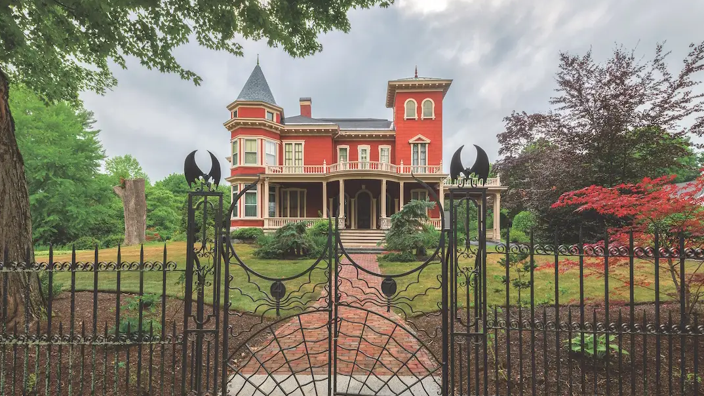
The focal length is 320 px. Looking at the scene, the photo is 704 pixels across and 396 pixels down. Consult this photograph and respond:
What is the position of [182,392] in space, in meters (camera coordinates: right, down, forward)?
(-1.51, 1.73, 2.67)

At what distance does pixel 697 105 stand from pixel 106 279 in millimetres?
18878

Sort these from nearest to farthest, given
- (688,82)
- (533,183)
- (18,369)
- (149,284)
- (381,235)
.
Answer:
(18,369), (149,284), (688,82), (533,183), (381,235)

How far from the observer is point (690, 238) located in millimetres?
4225

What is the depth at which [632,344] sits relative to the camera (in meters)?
2.87

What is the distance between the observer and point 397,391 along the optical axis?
315cm

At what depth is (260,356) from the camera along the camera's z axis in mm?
4132

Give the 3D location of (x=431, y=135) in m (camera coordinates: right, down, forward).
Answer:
(5.02, -3.97, 20.67)

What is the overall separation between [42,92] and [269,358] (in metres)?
7.70

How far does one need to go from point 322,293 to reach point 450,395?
5.43m

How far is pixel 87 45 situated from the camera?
602 cm

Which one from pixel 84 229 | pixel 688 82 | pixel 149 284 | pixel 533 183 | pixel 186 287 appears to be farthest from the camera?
pixel 84 229

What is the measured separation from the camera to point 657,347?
284 centimetres

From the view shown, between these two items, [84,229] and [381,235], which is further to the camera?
[84,229]

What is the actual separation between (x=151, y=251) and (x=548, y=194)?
16510 mm

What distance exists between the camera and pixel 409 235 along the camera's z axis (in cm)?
1200

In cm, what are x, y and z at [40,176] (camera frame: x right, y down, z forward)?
(-1841, -123, 1771)

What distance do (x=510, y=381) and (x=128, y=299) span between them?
679 cm

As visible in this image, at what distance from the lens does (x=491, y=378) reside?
3528 millimetres

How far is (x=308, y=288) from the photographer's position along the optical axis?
8.17 metres

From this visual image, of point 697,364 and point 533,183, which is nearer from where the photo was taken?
point 697,364

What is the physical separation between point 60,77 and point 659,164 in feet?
56.9

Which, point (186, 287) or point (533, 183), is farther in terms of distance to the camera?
point (533, 183)
